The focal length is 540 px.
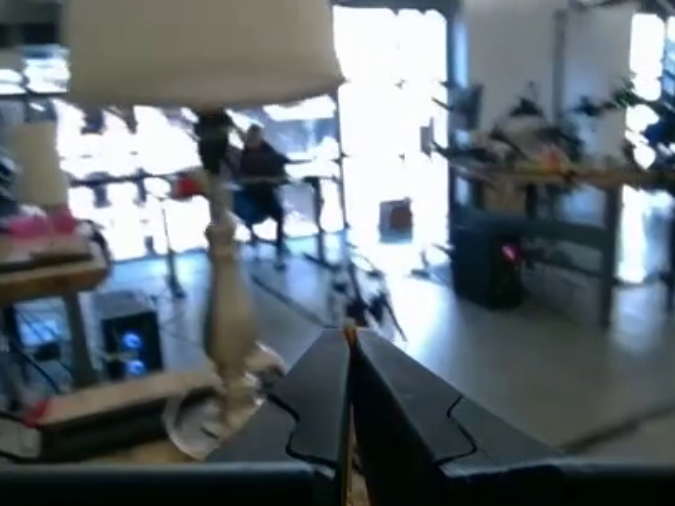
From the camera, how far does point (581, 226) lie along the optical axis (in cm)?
317.2

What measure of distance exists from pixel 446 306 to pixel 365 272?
787mm

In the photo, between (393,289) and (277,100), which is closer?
(277,100)

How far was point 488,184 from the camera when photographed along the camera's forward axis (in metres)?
3.697

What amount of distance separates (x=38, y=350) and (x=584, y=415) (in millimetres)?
2444

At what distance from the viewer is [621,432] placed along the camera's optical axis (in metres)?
2.054

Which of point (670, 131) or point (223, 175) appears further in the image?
point (670, 131)

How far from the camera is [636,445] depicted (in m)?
1.968

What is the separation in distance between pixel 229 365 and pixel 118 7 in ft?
1.076

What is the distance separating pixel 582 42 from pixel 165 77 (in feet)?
15.197

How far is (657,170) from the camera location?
10.513 feet

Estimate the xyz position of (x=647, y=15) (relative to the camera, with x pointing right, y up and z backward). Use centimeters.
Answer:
(239.6, 183.5, -430.4)

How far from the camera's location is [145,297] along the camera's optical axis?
2.383 m

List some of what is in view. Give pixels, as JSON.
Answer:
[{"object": "thin brush handle", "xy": [352, 334]}]

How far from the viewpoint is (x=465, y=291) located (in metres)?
3.634

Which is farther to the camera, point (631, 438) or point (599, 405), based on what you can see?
point (599, 405)

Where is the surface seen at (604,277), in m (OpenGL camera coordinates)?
(1.505, -0.142, -3.114)

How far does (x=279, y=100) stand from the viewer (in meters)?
0.472
